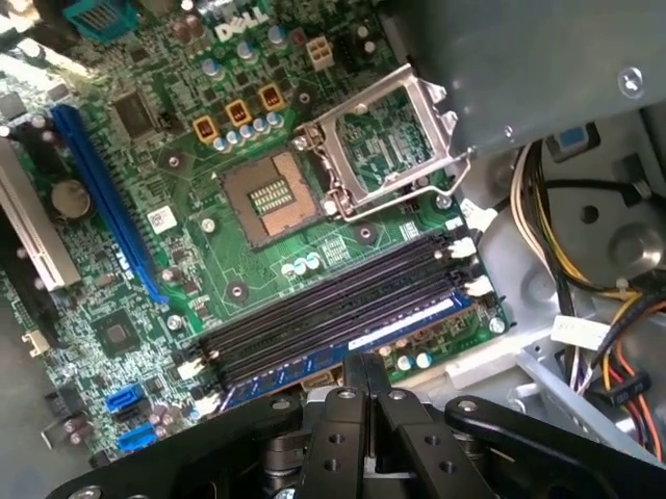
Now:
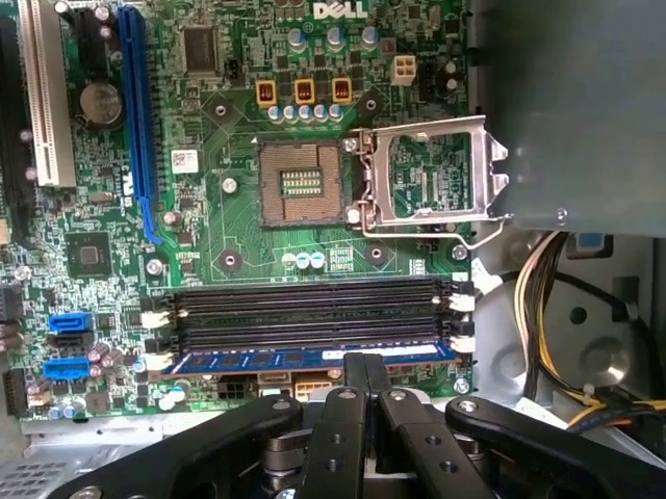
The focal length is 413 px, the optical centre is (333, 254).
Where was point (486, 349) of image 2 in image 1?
[510, 281]
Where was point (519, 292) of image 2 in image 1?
[518, 215]
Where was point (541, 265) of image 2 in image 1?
[528, 182]
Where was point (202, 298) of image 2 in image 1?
[225, 335]
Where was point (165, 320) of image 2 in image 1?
[200, 366]
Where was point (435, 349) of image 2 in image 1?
[451, 302]
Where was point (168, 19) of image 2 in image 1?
[96, 100]
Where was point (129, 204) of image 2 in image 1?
[131, 276]
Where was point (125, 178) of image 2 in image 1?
[118, 255]
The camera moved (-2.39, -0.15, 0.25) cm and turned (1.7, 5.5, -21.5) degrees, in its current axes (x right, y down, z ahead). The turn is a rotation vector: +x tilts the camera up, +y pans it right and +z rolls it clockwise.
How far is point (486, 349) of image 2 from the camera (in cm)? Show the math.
In image 1: (510, 281)
Lens distortion: small
With the camera's turn undone = (510, 281) rotated by (-1.7, -5.5, 21.5) degrees = (443, 346)
Disparity in x = 443 - 486 = -43 px
Pixels from centre = 443 - 333 = 110 px
Depth = (focal length * move right - pixels from centre * move ahead) / disparity = (413 * (-2.39) - 110 * 0.25) / (-43) = (-987.07 - 27.5) / (-43) = -1014.57 / (-43) = 23.6 cm
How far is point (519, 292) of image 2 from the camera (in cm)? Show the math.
In image 1: (518, 215)
Lens distortion: small
With the camera's turn undone = (518, 215) rotated by (-1.7, -5.5, 21.5) degrees = (472, 289)
Disparity in x = 472 - 519 = -47 px
Pixels from centre = 472 - 333 = 139 px
Depth = (focal length * move right - pixels from centre * move ahead) / disparity = (413 * (-2.39) - 139 * 0.25) / (-47) = (-987.07 - 34.75) / (-47) = -1021.82 / (-47) = 21.7 cm
